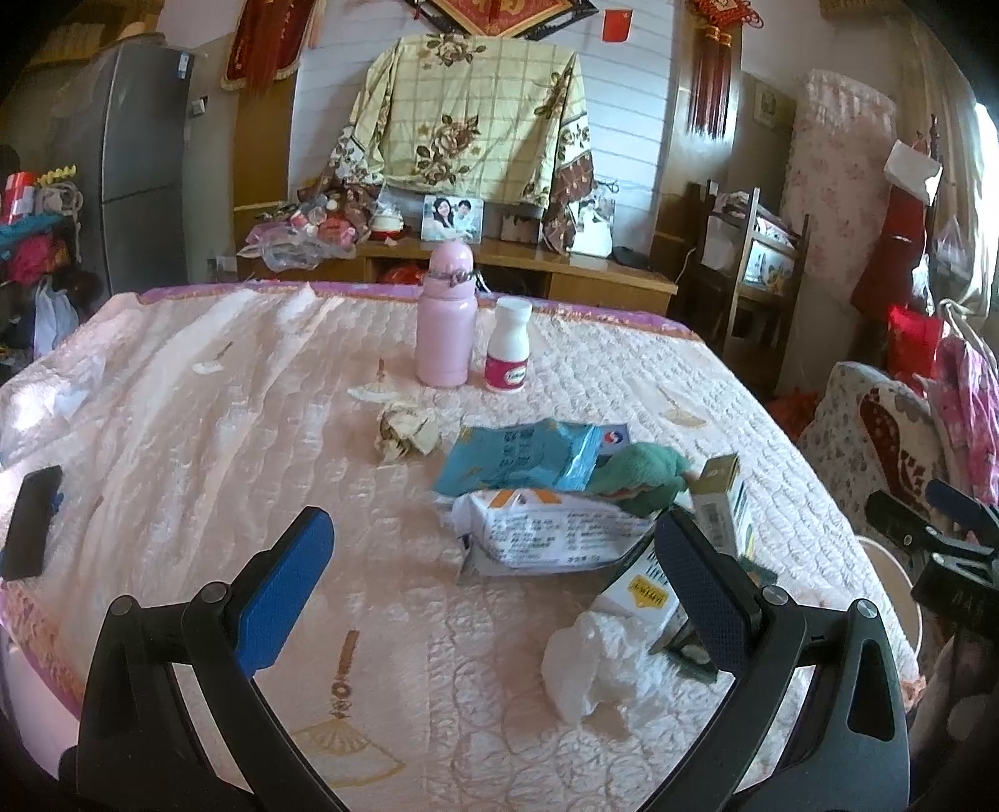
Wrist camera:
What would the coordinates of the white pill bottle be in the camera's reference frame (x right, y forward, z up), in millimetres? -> 17, 424, 68
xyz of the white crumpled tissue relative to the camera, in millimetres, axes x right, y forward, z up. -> 53, 169, -137
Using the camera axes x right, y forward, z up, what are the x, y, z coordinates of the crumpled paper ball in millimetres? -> -77, 324, -20
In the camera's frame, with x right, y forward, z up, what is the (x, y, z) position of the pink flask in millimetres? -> -53, 403, 95
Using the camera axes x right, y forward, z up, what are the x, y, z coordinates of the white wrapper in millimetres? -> 32, 216, -72
